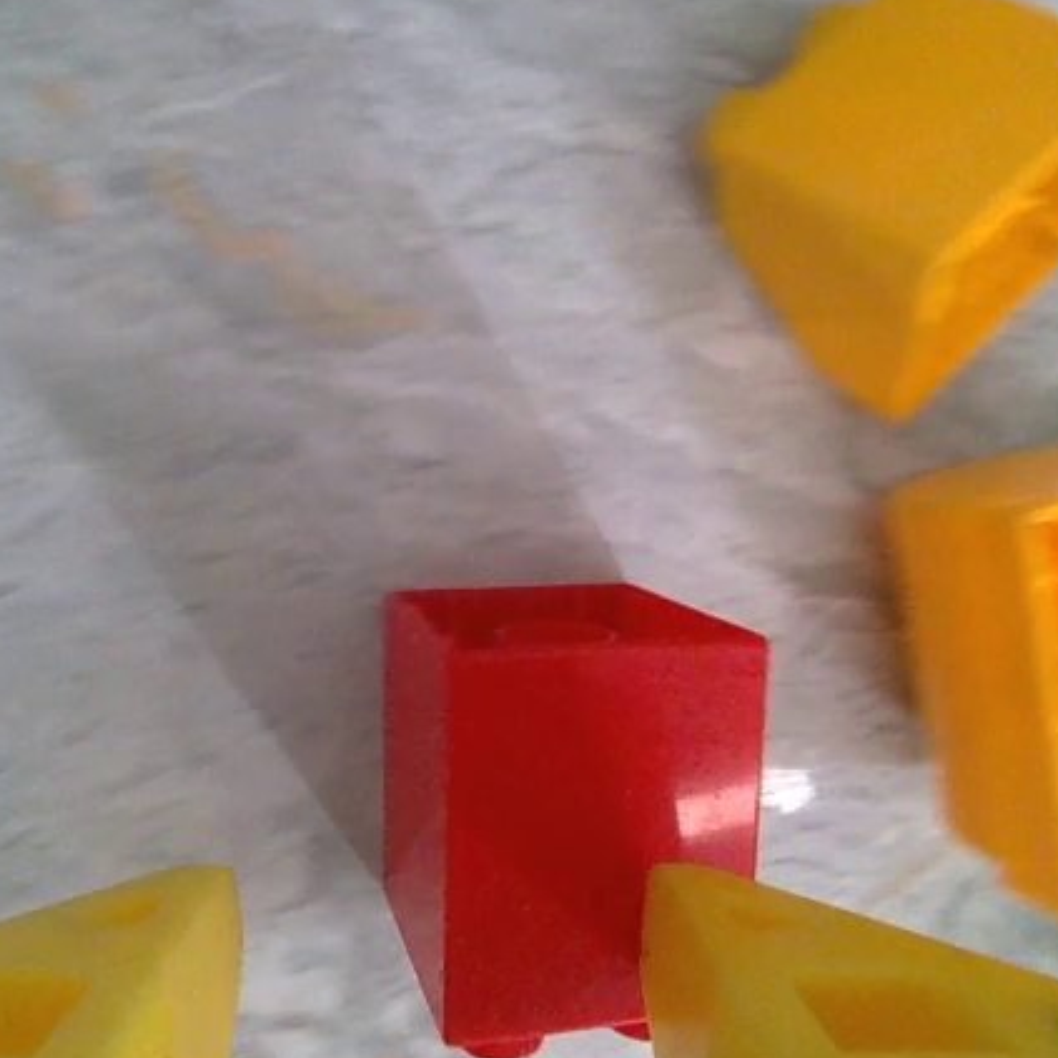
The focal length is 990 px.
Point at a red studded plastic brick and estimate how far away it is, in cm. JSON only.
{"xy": [572, 725], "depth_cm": 9.1}
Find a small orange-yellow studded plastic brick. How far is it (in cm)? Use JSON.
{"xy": [911, 174], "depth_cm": 9.8}
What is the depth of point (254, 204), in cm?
10.8
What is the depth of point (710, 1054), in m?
0.071
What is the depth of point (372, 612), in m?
0.117
